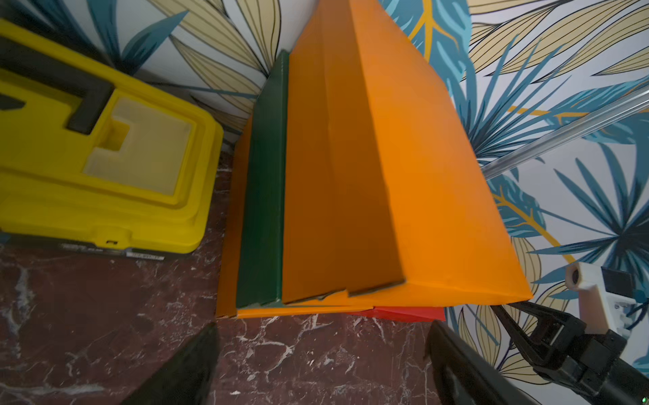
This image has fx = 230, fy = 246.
Question: Estimate how far the spot at pixel (545,345) lies from the spot at pixel (151,88) in the physical scene. [inches] Roughly is fine.
Answer: About 21 inches

Question: checking depth order, the spot at pixel (151,88) or the spot at pixel (73,30) nearer the camera?
Answer: The spot at pixel (151,88)

Question: Distance between the spot at pixel (294,113) and the spot at pixel (473,182) please
[inches] Roughly is fine.
Answer: About 8 inches

Question: Quick sanity check: the spot at pixel (255,278) more than 5 inches out from the camera?
Answer: Yes

Question: Camera distance of the spot at pixel (326,124) (inches)? Roughly is fine.
Answer: About 8 inches

